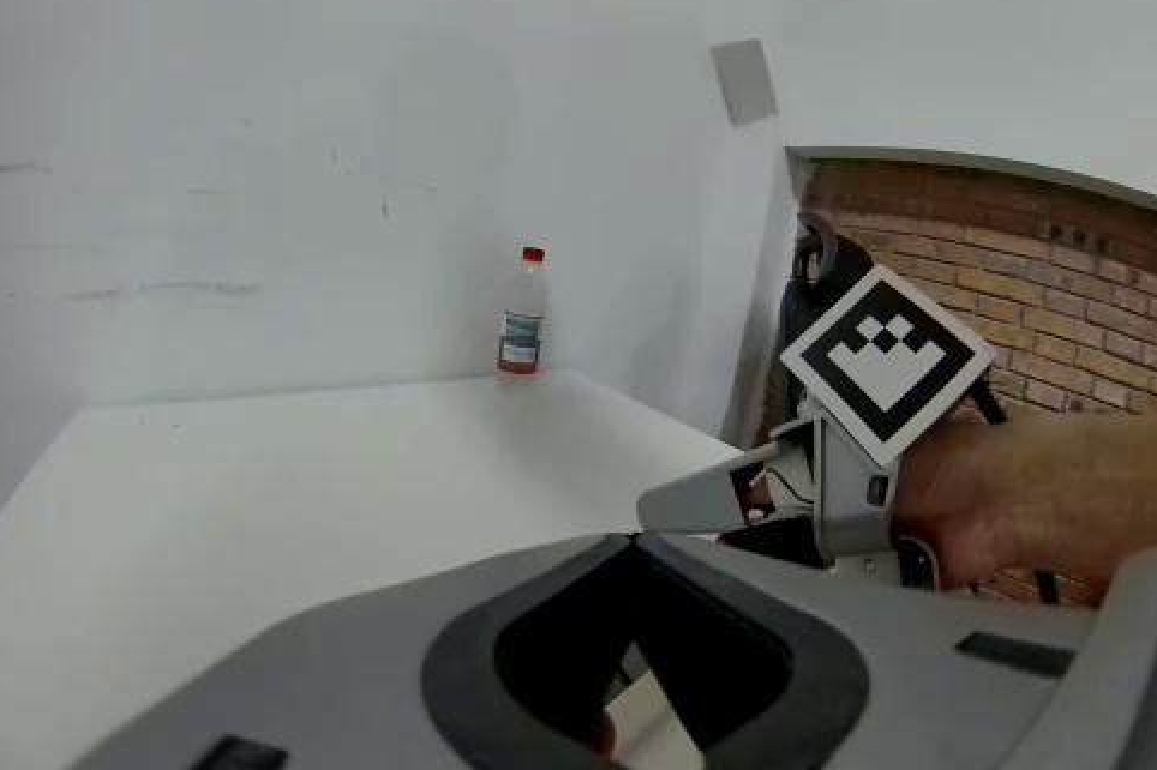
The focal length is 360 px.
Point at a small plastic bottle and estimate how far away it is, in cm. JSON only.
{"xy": [524, 303], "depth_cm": 53.7}
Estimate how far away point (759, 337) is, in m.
1.13
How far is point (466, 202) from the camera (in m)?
0.53
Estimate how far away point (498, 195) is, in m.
0.57
